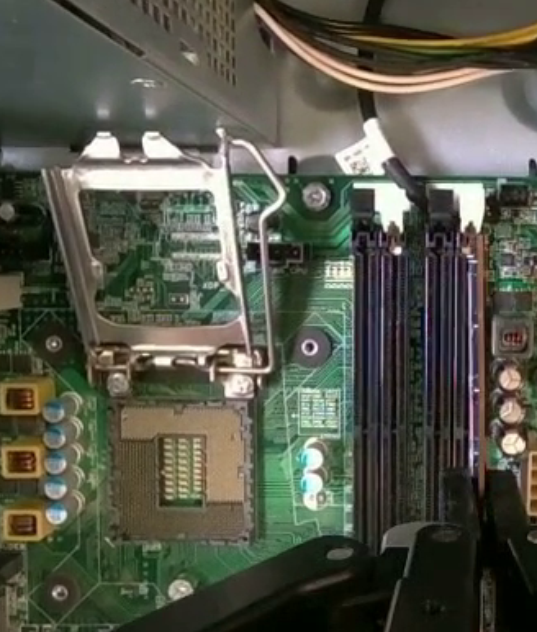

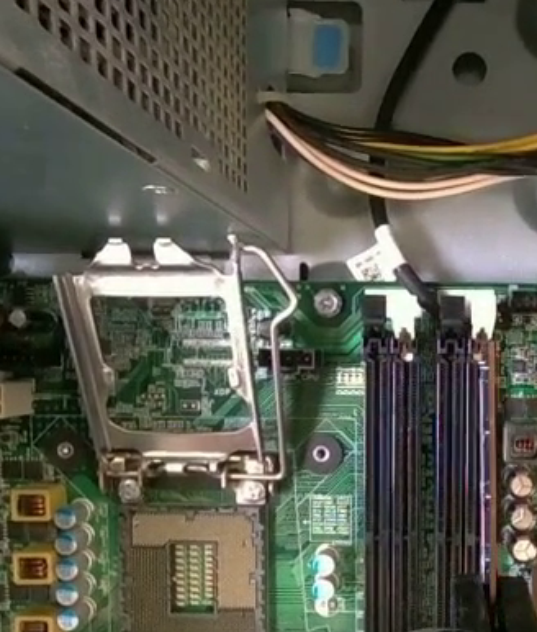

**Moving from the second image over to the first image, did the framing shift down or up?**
down

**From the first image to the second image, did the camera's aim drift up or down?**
up

